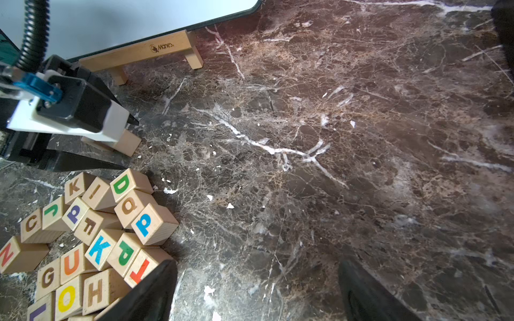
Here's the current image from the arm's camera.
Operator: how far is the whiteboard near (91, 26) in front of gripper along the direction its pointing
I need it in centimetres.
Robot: Around 25.8 centimetres.
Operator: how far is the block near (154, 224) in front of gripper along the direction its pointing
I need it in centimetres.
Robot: Around 7.7 centimetres.
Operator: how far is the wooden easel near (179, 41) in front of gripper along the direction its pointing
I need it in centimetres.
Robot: Around 23.1 centimetres.
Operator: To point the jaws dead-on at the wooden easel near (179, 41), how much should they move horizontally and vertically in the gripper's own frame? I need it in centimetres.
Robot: 10.7 centimetres to the left, 11.9 centimetres up.
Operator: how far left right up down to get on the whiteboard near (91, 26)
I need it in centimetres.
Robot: 24.2 centimetres to the left, 14.1 centimetres up.
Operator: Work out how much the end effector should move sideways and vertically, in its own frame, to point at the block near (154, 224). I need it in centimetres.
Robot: 10.5 centimetres to the left, 4.6 centimetres down.
